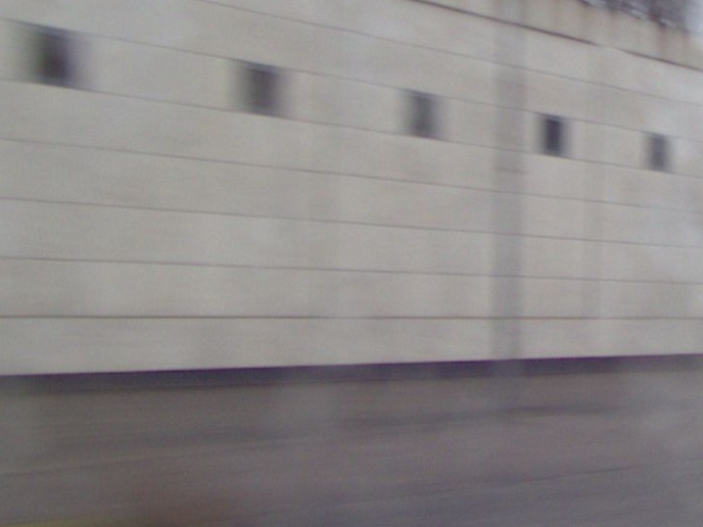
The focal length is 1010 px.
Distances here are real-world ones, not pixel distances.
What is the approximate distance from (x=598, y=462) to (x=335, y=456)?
6.68ft

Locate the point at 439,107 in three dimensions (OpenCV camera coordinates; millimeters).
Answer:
(1253, -2092, 14218)

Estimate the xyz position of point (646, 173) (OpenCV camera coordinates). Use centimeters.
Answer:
(487, -145, 1632)

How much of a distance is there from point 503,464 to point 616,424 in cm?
255

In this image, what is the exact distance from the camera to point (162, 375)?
12.1 meters

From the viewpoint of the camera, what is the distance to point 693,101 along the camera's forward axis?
16.9 metres

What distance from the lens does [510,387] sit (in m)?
12.6

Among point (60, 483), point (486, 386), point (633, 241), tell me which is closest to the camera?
point (60, 483)

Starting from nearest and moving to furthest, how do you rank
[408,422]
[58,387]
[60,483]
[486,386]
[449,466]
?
[60,483]
[449,466]
[408,422]
[58,387]
[486,386]

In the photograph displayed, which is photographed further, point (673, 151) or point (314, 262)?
point (673, 151)

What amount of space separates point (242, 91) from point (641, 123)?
6.97 metres

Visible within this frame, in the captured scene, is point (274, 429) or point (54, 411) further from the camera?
point (54, 411)

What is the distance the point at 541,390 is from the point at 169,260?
465cm

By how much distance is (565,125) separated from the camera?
50.6 ft

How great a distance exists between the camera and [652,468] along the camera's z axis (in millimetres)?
7508

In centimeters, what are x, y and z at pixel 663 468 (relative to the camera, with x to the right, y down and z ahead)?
(241, 153, 753)

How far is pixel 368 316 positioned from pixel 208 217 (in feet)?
8.06

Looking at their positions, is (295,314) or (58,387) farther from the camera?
(295,314)

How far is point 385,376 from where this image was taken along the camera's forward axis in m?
13.6

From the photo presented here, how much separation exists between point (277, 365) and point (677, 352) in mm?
7476

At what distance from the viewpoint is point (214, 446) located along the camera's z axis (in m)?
8.18

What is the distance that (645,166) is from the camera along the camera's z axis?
643 inches

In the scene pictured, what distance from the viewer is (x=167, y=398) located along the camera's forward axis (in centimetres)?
1081
